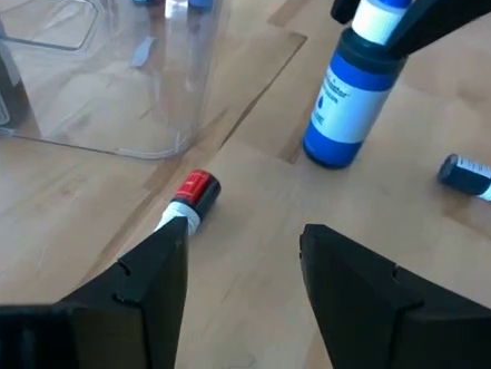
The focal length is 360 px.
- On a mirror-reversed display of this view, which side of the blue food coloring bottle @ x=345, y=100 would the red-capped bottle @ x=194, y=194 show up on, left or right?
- right
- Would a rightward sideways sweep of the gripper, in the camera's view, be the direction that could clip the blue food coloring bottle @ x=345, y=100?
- yes
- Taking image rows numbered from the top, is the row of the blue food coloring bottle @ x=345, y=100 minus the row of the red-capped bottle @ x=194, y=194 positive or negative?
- negative
